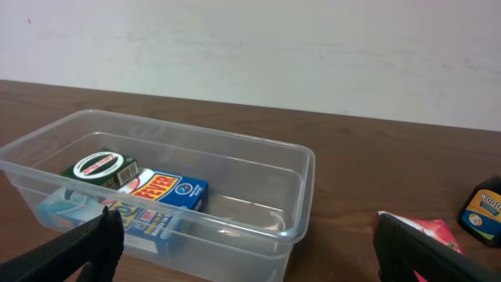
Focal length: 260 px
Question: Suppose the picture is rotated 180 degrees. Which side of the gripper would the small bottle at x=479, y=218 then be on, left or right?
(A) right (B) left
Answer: (B)

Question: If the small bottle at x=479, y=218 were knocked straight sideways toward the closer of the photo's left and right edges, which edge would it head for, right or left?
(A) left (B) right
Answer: (B)

